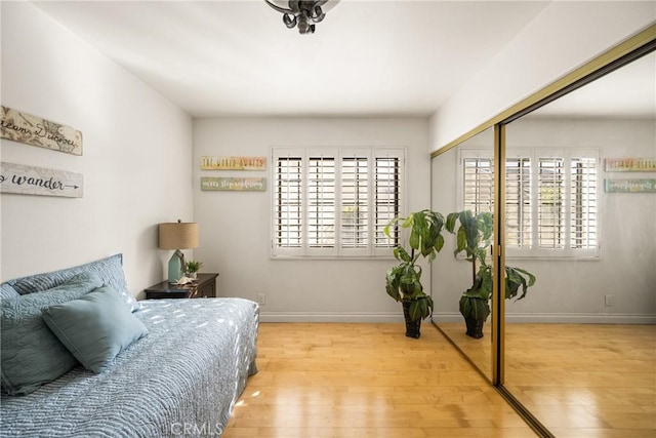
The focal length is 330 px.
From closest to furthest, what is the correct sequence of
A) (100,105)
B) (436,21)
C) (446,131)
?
(436,21)
(100,105)
(446,131)

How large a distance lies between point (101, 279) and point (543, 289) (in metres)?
2.94

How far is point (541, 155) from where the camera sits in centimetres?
218

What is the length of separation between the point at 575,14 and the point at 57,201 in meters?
3.25

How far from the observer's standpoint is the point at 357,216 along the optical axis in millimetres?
4301

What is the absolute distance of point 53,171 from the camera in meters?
2.12

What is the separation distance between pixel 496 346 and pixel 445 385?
52 centimetres

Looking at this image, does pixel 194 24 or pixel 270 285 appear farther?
pixel 270 285

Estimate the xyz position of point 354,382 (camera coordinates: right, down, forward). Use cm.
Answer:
(22, 136, 279)

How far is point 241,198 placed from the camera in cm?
433

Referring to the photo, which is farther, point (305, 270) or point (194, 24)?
point (305, 270)

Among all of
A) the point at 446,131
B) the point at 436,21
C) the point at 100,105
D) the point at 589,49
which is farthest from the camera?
the point at 446,131

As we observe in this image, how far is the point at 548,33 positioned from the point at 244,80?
7.76 feet

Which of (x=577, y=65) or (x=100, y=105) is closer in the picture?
(x=577, y=65)

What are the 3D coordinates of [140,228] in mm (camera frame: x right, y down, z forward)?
(-1764, 87, 3158)

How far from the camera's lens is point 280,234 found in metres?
4.33

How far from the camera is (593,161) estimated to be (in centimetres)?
178

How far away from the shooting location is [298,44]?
2.42 metres

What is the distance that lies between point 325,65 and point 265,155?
70.9 inches

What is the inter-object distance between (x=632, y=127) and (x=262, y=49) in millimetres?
2289

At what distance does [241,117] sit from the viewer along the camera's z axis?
14.1 feet

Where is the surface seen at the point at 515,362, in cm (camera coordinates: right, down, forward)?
(137, 105, 245)

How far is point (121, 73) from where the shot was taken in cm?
284
